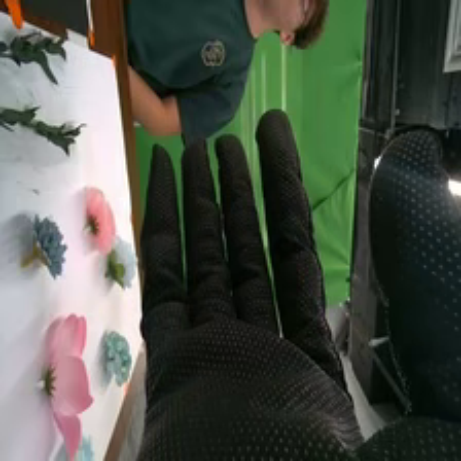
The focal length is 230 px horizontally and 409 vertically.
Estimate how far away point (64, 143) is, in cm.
24.1
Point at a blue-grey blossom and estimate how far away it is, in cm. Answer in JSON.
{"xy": [48, 245], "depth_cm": 19.3}
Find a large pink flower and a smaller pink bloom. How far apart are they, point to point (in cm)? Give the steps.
Large pink flower: pixel (68, 379), depth ≈ 20.4 cm
Smaller pink bloom: pixel (101, 219), depth ≈ 28.0 cm
Difference across the image ≈ 8.3 cm
Depth difference = 28.0 - 20.4 = 7.6 cm
Distance = √(difference across the image² + depth difference²) = √(8.3² + 7.6²) = 11.3 cm
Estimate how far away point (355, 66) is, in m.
1.23
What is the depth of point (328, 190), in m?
1.33
